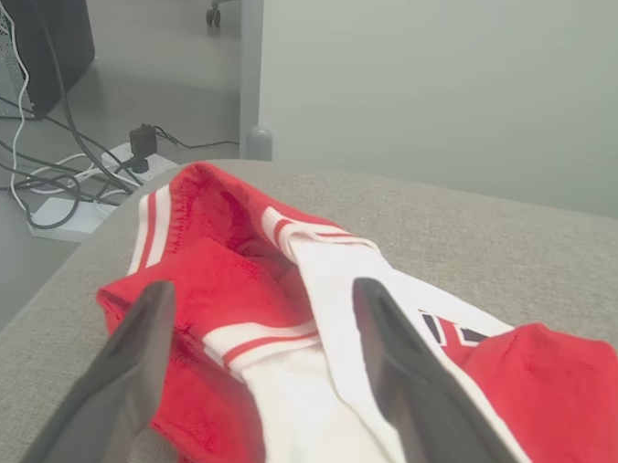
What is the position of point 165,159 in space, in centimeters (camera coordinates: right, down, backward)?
(-34.0, -16.8, -104.2)

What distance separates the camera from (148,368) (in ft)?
0.257

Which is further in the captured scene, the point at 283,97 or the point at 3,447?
the point at 283,97

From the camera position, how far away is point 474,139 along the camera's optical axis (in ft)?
1.858

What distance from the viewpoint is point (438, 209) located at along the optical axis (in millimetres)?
357

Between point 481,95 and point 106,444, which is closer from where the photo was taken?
point 106,444

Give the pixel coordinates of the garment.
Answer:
(325,368)

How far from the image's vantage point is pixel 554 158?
0.558 meters

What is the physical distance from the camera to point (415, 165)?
61.1 centimetres

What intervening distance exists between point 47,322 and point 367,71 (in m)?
0.447

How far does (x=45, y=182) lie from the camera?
0.960 meters

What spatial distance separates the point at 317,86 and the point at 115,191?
21.87 inches

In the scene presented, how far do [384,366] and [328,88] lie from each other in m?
0.536

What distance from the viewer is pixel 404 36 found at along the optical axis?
51.7 cm

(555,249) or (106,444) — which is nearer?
(106,444)

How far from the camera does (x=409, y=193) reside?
374 millimetres

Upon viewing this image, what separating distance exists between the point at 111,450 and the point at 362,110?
1.831 ft

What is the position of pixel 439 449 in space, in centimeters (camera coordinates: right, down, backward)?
(1.8, 3.1, -6.6)
